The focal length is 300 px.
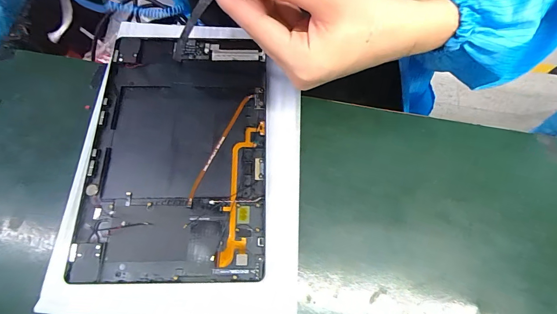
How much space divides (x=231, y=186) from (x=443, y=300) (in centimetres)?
19.7

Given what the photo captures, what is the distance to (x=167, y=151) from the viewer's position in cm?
27.2

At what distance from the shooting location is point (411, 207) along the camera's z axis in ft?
0.863

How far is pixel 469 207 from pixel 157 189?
0.279m

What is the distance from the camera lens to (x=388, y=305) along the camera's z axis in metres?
0.239

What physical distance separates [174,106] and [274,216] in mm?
146

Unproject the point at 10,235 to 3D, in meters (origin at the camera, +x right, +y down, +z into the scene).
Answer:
(-0.221, 0.065, 0.246)

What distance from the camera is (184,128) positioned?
0.282 metres

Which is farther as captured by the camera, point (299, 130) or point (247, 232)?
point (299, 130)

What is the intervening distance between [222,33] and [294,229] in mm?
219

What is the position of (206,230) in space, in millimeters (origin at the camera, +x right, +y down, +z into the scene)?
(-60, 62, 250)

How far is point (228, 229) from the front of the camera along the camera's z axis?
0.251 metres

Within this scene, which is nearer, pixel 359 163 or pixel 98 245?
pixel 98 245

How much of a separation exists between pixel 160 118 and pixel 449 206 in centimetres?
27.9

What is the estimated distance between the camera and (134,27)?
0.327 meters

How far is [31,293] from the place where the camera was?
0.245 metres

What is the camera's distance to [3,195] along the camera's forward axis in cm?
25.6

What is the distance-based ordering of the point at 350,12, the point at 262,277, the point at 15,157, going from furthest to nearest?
the point at 15,157 > the point at 262,277 > the point at 350,12

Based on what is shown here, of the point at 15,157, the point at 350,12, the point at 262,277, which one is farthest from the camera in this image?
the point at 15,157

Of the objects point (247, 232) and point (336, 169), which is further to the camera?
point (336, 169)

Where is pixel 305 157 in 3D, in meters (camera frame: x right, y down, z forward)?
(0.024, 0.000, 0.275)

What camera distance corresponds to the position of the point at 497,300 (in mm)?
243

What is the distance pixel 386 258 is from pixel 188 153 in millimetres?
195
